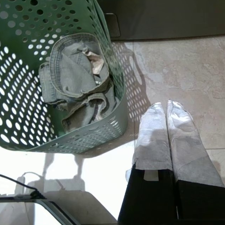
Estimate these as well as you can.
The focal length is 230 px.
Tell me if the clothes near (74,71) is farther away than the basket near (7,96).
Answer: Yes.
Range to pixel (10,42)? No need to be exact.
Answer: Around 65 cm.
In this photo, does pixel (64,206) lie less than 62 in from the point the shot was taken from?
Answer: Yes.
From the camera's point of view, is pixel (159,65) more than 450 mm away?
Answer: Yes.
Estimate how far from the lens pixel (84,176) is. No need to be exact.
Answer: Around 70 cm.
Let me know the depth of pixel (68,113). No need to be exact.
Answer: Around 72 cm.
